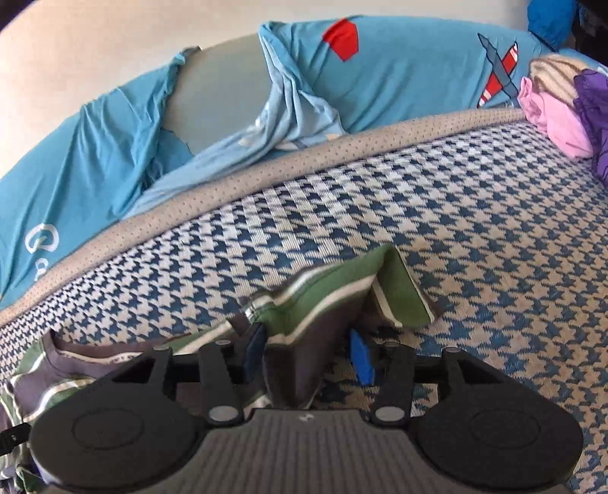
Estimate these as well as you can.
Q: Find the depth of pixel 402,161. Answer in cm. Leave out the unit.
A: 29.0
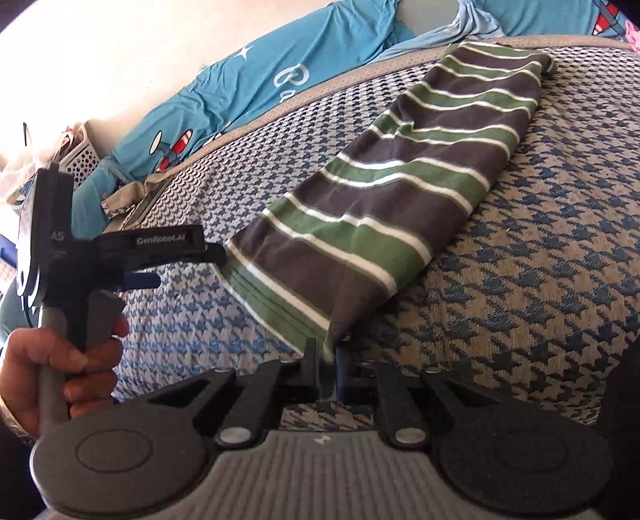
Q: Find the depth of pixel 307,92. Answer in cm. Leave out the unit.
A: 49.3
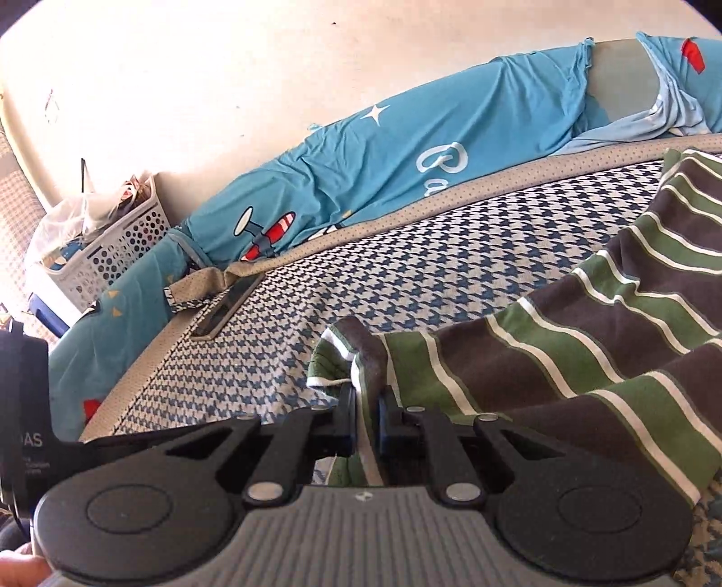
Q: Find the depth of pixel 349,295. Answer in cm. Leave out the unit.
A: 39.5
